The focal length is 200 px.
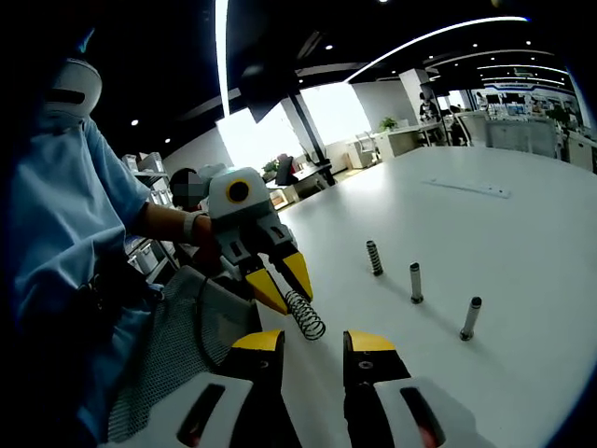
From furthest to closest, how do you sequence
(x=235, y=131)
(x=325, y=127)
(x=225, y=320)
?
(x=325, y=127) > (x=235, y=131) > (x=225, y=320)

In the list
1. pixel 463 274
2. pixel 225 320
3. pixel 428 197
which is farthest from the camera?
pixel 428 197

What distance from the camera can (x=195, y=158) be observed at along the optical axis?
3758 millimetres

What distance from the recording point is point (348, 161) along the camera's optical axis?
4712mm

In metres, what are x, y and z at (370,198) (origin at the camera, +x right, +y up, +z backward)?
(0.196, 0.126, -0.591)

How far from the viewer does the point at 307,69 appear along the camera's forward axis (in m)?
3.247

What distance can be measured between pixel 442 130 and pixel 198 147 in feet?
17.402

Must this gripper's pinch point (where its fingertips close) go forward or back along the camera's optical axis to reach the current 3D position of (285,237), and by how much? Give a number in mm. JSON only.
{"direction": "forward", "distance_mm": 81}

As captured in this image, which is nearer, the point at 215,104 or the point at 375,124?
the point at 215,104

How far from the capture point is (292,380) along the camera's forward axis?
0.191m

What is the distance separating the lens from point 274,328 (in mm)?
280

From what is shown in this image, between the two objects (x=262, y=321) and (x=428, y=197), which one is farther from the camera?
(x=428, y=197)

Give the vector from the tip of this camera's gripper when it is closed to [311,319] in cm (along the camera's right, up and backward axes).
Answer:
(-0.2, 0.3, -0.9)

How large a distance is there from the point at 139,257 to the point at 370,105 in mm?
5636

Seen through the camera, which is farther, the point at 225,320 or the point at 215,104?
the point at 215,104

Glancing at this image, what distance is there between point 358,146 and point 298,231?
4336mm

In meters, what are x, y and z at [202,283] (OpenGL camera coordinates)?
(-0.183, -0.077, -0.301)

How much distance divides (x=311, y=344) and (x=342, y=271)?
149 mm

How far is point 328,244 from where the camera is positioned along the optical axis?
447 mm

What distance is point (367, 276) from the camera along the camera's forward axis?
30.2 cm

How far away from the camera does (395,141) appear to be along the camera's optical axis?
3.239 m

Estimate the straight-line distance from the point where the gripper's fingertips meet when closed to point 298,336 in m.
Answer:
0.147

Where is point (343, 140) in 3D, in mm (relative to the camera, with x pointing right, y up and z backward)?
(875, 2438, -4431)

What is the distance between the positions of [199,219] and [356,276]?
267 mm

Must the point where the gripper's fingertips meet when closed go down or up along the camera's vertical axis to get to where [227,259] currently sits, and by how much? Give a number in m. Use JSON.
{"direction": "up", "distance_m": 0.040}

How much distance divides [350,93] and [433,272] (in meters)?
5.396

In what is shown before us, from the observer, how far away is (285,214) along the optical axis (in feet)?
2.659
